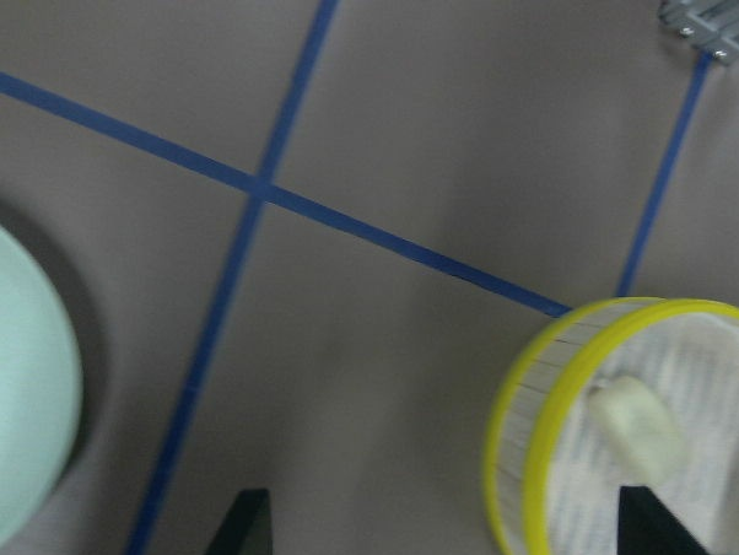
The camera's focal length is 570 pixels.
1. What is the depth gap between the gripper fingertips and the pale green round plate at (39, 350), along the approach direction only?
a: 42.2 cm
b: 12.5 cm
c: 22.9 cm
b: 12.5 cm
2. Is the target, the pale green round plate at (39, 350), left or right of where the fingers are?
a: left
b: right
a: left
